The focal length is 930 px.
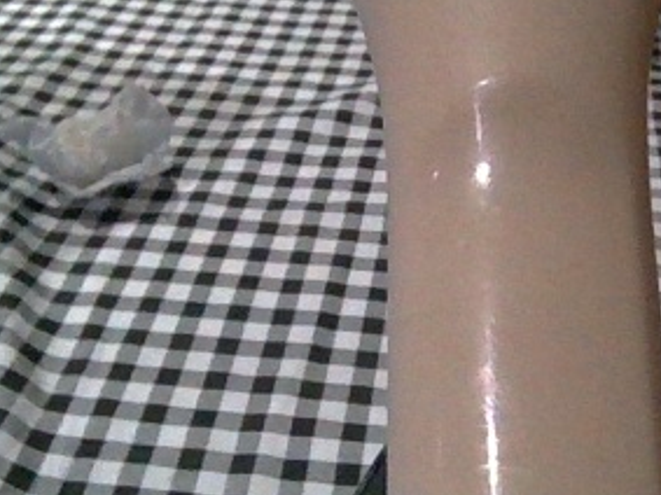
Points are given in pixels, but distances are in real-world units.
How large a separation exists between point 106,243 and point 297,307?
0.114 meters

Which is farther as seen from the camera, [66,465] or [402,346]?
[66,465]

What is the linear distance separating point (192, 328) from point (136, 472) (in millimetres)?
83

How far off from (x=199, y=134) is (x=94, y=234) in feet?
0.334

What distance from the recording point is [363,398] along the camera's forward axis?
41.7cm

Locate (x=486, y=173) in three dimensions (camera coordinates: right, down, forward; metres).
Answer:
(0.014, -0.006, 0.080)

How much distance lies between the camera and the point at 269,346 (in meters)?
0.441

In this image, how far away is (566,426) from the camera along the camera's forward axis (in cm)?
7.1

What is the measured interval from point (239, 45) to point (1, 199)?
8.34 inches

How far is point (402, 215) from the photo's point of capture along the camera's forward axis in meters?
0.085

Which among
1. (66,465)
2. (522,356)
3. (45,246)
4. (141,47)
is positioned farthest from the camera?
(141,47)

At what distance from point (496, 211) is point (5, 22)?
0.675 m

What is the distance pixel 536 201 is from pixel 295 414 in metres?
0.343

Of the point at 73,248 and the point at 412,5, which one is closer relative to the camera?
the point at 412,5

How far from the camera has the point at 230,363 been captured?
17.11 inches

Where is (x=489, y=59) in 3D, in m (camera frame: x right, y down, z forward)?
(0.015, -0.017, 0.084)

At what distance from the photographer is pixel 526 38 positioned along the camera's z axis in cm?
8.4

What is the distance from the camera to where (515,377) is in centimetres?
7.3

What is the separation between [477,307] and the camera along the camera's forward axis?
0.076 m

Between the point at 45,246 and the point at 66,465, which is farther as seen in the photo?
the point at 45,246

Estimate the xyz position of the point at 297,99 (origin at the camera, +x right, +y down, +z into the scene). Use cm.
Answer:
(-2.0, -9.5, 60.5)

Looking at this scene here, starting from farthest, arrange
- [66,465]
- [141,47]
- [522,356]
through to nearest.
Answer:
1. [141,47]
2. [66,465]
3. [522,356]

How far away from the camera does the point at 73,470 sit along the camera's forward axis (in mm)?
393
